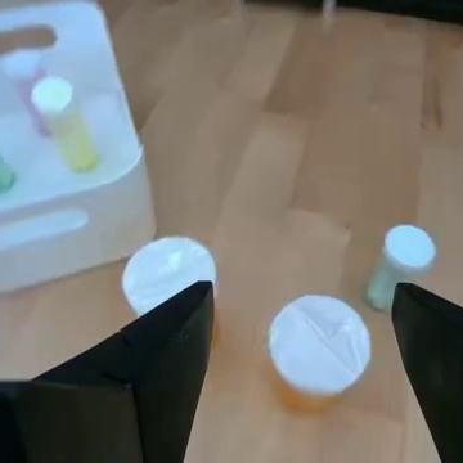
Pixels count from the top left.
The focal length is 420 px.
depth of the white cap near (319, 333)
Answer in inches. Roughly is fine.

Roughly 7 in.

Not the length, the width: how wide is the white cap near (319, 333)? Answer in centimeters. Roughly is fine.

Roughly 4 cm.

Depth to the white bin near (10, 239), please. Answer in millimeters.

Roughly 224 mm.

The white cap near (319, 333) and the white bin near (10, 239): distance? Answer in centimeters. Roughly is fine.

Roughly 17 cm.

